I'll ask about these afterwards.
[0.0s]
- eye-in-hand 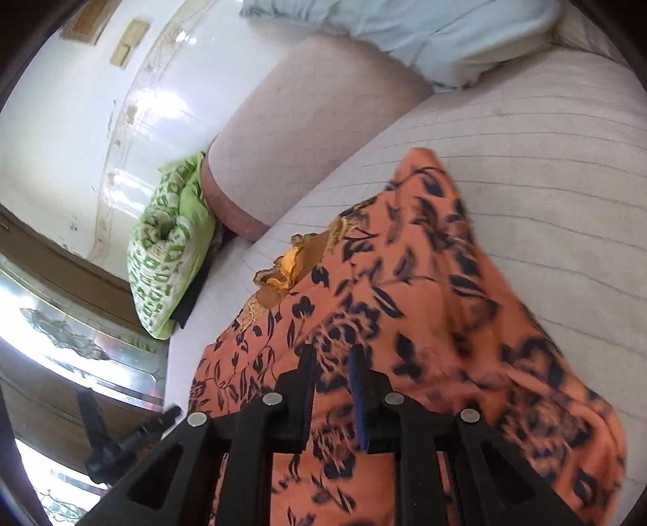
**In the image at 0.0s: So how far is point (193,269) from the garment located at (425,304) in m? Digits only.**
0.559

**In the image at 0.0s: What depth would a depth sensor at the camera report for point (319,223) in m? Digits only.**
0.344

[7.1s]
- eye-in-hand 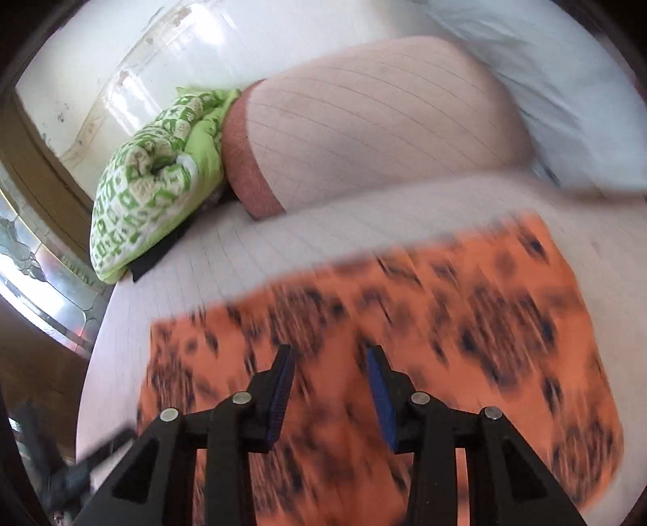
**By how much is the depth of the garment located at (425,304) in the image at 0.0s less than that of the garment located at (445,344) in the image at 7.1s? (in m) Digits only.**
0.021

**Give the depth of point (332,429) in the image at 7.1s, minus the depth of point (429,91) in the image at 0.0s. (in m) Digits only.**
-0.138

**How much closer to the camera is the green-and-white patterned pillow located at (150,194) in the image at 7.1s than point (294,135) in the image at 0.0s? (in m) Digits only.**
0.107

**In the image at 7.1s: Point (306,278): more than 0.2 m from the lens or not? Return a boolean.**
True

